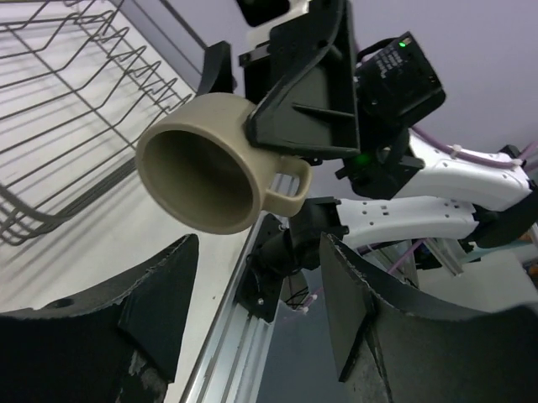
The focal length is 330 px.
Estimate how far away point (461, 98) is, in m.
0.62
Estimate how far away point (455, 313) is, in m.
0.06
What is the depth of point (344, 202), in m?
0.47
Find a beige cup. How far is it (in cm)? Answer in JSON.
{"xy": [200, 170], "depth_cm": 19.4}
